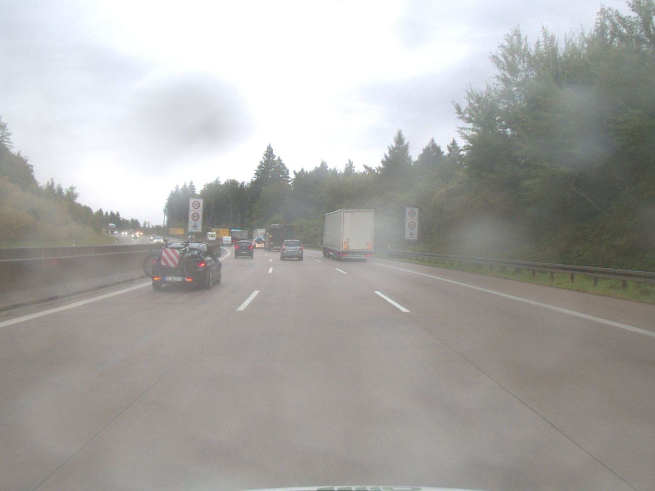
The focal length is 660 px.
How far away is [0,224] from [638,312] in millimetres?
69300

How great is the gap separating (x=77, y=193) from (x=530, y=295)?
43.0ft

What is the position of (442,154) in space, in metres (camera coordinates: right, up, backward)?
(10.77, 8.13, -61.48)

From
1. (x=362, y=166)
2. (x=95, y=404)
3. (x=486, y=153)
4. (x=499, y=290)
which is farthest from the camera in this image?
(x=362, y=166)

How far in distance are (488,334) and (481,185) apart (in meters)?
36.8

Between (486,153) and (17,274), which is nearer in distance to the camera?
(17,274)

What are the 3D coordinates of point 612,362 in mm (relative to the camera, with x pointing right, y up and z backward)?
(3731, -1462, -8623)

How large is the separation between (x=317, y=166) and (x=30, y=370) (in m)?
43.5

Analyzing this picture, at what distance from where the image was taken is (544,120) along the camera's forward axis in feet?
124

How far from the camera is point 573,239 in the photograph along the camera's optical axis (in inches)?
1390

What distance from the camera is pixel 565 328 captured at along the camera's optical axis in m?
12.1

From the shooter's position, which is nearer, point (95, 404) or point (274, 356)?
point (95, 404)

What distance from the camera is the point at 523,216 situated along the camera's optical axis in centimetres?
4090

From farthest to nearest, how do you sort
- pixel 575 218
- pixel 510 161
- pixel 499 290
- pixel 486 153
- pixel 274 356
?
pixel 486 153 → pixel 510 161 → pixel 575 218 → pixel 499 290 → pixel 274 356

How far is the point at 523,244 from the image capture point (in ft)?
138

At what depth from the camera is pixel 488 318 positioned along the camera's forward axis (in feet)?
45.0

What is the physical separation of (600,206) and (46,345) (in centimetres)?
3359

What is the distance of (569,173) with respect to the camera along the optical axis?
1379 inches

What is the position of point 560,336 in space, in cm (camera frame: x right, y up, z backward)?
(386, -145, -1093)

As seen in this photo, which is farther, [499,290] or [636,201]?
[636,201]

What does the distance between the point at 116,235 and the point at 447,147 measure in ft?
156

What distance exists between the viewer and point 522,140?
42.7 meters

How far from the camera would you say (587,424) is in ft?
18.6
